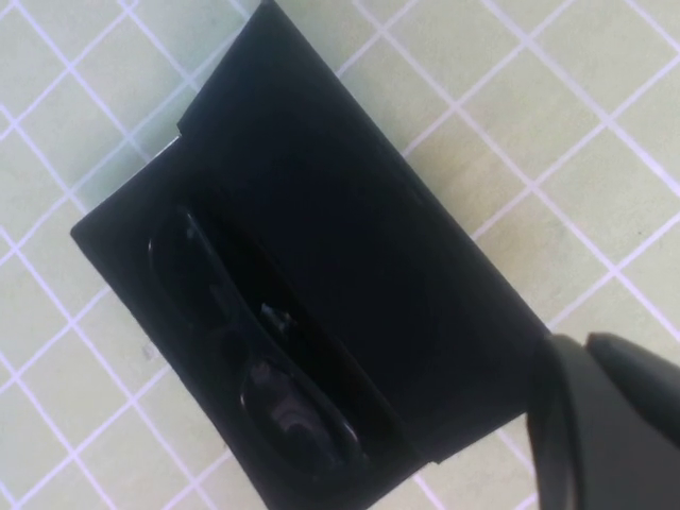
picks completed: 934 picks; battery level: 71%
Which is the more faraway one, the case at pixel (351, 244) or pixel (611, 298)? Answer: Pixel (611, 298).
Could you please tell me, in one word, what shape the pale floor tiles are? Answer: Square
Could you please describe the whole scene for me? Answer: An open black case lies at an angle on a pale tiled surface with light grid lines, and a pair of dark-framed glasses rests inside it. Part of a dark gripper is visible at the lower right edge.
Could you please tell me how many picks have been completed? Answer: 934 picks
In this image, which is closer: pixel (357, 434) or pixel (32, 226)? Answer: Pixel (357, 434).
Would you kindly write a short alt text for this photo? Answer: A pair of dark glasses rests in an open black case on a pale tiled surface.
